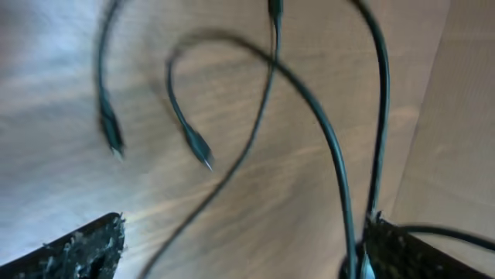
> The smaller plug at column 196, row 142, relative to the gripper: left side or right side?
Left.
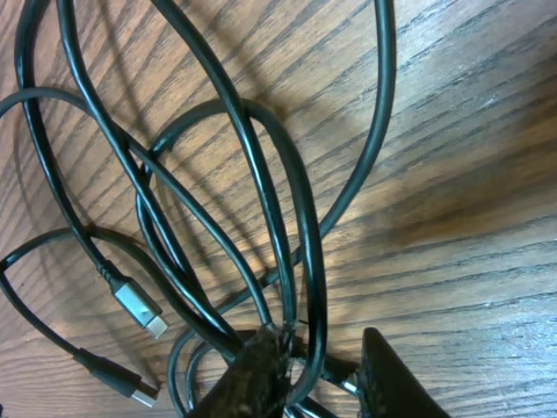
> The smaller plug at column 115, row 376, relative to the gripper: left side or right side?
Left.
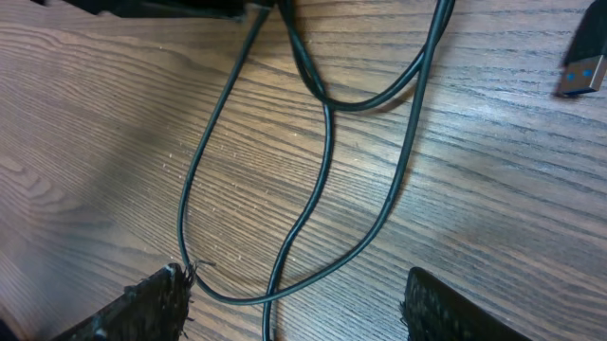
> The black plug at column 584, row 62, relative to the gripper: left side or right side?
Right.
